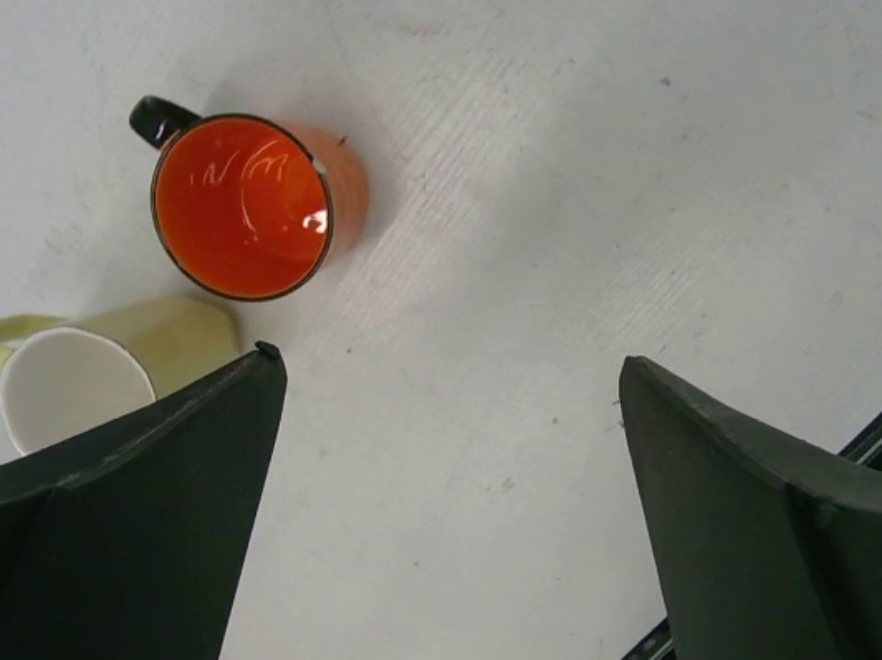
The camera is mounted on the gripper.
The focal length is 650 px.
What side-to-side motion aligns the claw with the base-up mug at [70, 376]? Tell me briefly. Something like 19.2 cm left.
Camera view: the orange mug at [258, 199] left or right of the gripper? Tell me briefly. I'd say left.
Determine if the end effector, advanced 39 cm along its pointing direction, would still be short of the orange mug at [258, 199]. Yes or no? No
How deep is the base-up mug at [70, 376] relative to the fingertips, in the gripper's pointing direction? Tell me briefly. About 8.4 cm along the axis.
